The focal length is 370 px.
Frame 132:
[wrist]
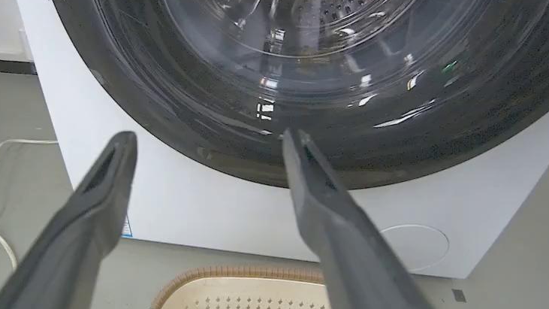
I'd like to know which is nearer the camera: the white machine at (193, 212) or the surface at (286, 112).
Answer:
The surface at (286, 112)
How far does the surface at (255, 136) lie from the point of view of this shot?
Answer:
About 39.2 cm
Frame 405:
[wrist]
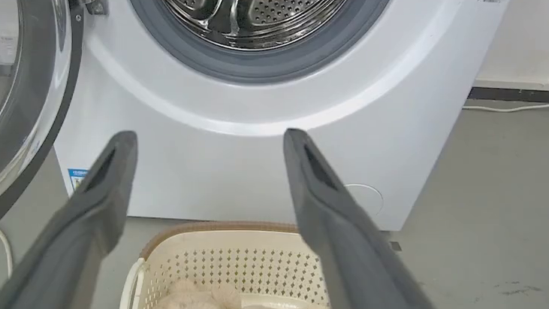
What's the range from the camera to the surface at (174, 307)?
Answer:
About 46.3 cm
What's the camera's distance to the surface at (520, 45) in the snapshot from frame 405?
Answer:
About 109.1 cm
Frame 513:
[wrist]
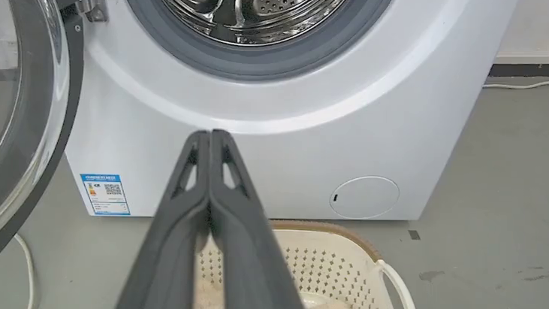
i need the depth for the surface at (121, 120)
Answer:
About 51.1 cm
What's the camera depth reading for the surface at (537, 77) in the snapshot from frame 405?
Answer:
About 116.2 cm
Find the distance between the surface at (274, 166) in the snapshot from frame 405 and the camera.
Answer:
About 59.2 cm
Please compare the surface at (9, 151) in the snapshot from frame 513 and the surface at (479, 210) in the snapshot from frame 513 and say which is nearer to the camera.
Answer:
The surface at (9, 151) in the snapshot from frame 513
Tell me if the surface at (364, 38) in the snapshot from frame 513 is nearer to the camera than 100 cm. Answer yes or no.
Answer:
Yes
